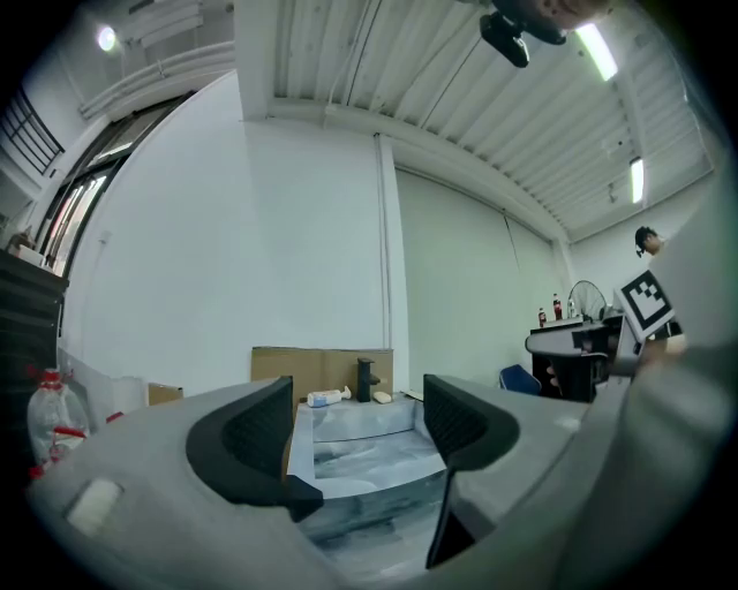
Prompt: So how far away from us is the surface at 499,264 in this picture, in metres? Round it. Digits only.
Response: 1.58

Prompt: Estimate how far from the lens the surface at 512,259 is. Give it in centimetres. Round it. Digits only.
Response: 171

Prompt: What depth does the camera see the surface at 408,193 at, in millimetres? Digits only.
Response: 1389

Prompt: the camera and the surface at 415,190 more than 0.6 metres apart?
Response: yes

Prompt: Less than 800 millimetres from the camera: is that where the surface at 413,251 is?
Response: no

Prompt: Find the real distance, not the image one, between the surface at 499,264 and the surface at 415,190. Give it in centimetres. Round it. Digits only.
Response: 117

